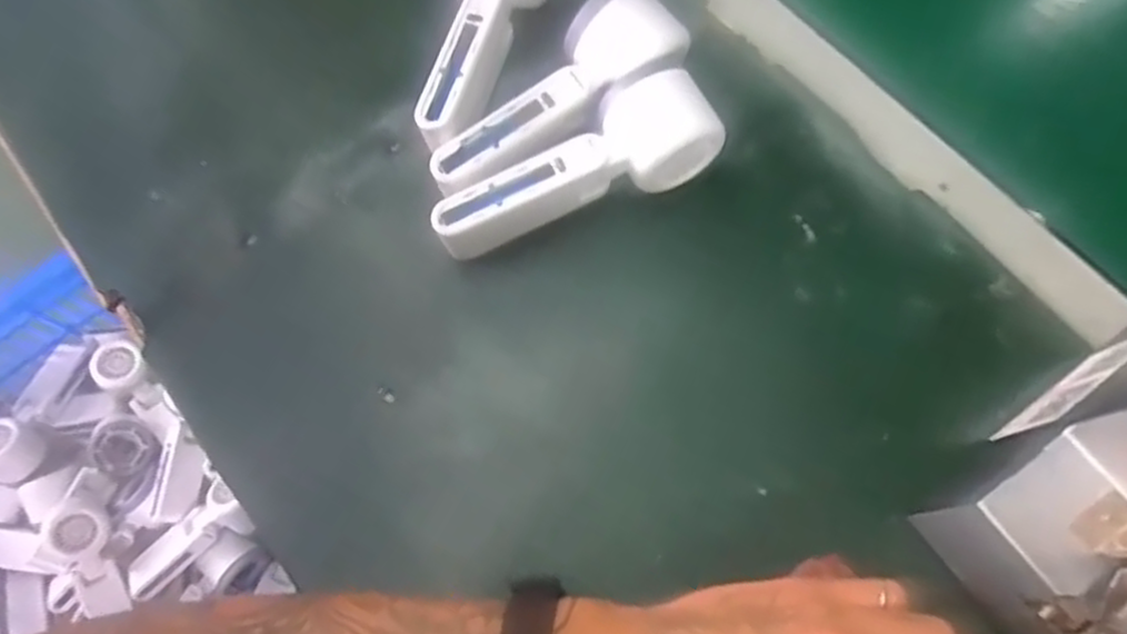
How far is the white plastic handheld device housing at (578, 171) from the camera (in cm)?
41.7
